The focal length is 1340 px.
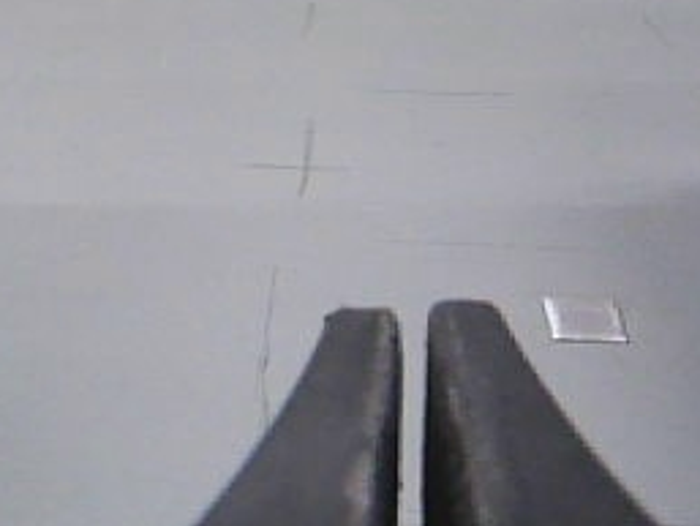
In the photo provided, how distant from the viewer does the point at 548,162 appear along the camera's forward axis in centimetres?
254.6

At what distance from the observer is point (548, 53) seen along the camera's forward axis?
310.4 cm

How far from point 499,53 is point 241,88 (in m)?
0.64

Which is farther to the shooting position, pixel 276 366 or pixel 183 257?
pixel 183 257

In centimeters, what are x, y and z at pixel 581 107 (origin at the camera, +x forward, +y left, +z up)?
(280.0, -48.4, 32.3)

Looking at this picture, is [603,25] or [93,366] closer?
[93,366]

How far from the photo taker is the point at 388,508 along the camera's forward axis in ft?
0.30

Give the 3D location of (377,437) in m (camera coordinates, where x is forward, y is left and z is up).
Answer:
(0.095, -0.002, -0.012)

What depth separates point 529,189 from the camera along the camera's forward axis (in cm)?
243.6

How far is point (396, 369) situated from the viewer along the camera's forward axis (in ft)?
0.34

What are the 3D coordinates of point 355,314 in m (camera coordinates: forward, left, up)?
(0.115, 0.000, -0.004)

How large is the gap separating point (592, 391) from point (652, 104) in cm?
111.8

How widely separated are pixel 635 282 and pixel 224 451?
0.75 meters

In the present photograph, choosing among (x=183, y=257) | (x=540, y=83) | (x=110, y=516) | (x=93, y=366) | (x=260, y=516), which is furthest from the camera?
(x=540, y=83)

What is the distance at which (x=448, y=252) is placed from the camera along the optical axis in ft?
7.29

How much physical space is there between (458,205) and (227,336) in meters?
0.57

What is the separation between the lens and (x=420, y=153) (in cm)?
257.1

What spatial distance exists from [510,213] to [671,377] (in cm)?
52.3

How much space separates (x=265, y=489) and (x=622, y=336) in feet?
6.43

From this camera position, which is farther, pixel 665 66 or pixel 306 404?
pixel 665 66

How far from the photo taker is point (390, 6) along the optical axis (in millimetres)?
3384

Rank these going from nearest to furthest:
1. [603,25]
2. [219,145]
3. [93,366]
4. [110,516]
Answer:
[110,516] → [93,366] → [219,145] → [603,25]

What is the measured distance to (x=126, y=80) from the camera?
9.441 ft
